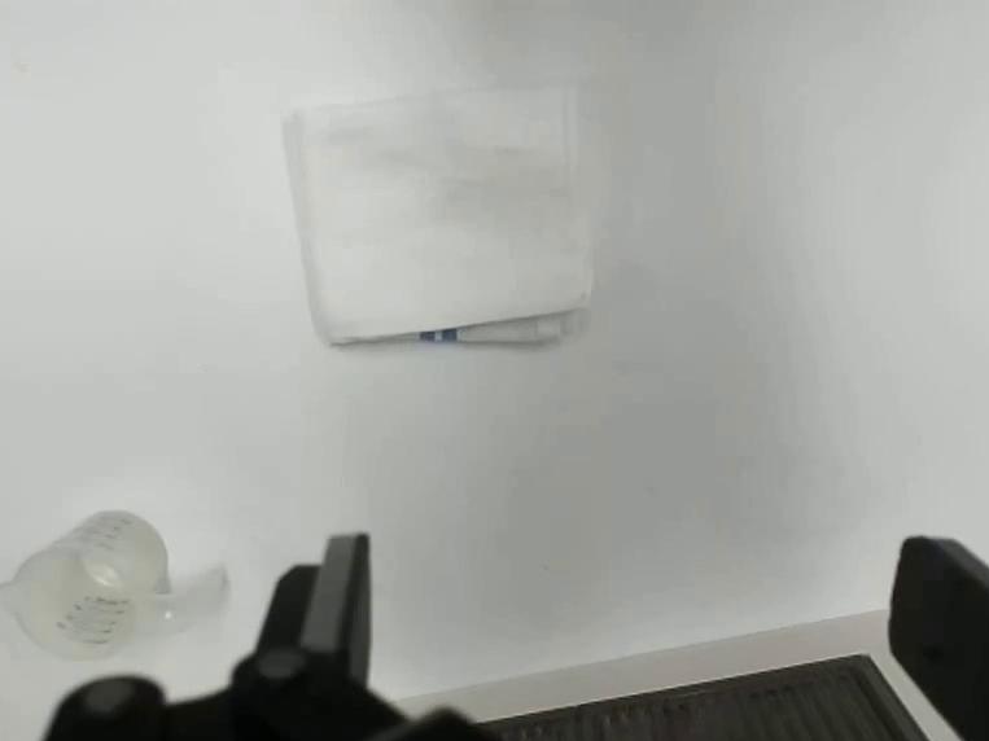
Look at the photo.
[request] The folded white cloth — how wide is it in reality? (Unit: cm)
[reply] approx. 18.1 centimeters
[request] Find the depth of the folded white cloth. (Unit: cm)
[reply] approx. 57.8 centimeters
